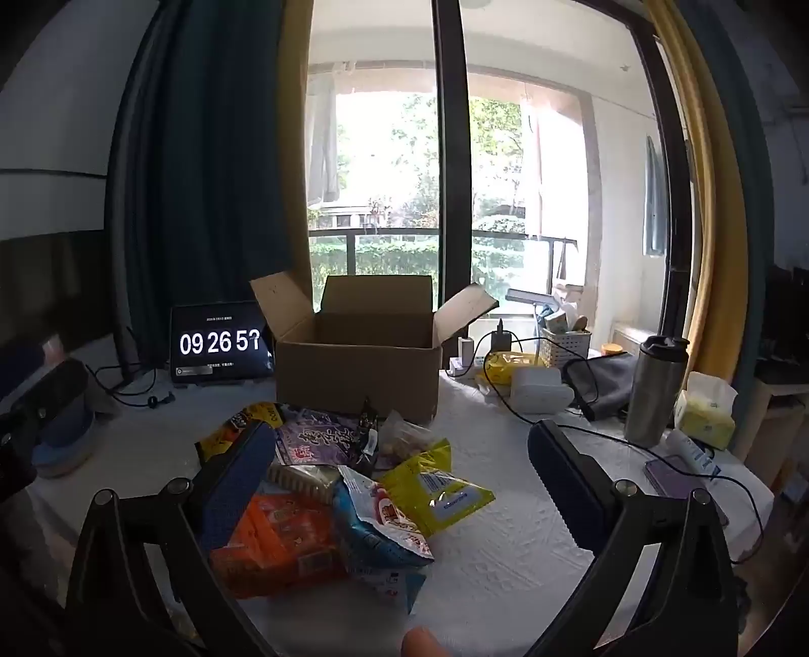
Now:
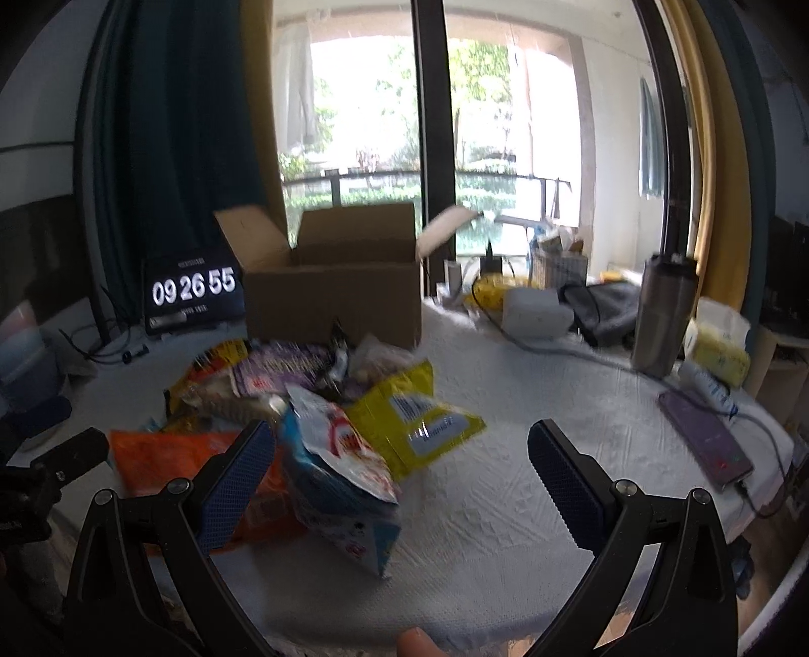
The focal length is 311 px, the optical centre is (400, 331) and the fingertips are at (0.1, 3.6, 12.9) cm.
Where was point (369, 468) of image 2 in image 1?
[409, 533]
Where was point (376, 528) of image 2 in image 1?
[407, 577]
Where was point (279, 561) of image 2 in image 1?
[324, 602]
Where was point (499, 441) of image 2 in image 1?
[504, 506]
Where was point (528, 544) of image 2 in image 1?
[525, 588]
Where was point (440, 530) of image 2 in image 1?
[455, 578]
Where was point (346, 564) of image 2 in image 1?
[382, 604]
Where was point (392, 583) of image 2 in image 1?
[416, 619]
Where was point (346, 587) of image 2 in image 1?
[380, 621]
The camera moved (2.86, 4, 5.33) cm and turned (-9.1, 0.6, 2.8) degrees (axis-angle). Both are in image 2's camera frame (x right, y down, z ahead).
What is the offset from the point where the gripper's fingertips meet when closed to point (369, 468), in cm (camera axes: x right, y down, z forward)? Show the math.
Same point in image 1: (409, 533)
Lens distortion: too large to triangulate
Estimated depth ≈ 16.8 cm
Right of the camera ≈ -1.8 cm
Down from the camera ≈ 8.0 cm
Offset = (right, down, depth) - fingertips = (-1.8, 8.0, 16.8) - (0.1, 3.6, 12.9) = (-1.9, 4.4, 3.9) cm
Between the fingers? no
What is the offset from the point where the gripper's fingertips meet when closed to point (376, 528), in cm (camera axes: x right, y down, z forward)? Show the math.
Same point in image 1: (407, 577)
Lens distortion: too large to triangulate
Estimated depth ≈ 16.6 cm
Right of the camera ≈ -1.5 cm
Down from the camera ≈ 12.4 cm
Offset = (right, down, depth) - fingertips = (-1.5, 12.4, 16.6) - (0.1, 3.6, 12.9) = (-1.6, 8.8, 3.7) cm
Between the fingers? no
